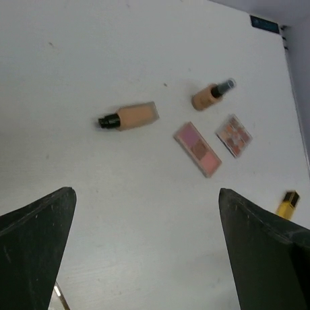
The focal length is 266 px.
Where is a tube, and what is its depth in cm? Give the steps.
Location: (130, 117)
Edges: (125, 106), (130, 128)
Apparent size = sqrt((130 - 125)^2 + (128 - 106)^2) = 23 px
Actual size: about 3.7 cm
Distance = focal length * actual size / apparent size = 266 * 3.7 / 23 = 42.8 cm
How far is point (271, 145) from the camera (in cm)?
61.5
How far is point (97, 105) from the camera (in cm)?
43.4
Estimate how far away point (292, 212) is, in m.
0.579
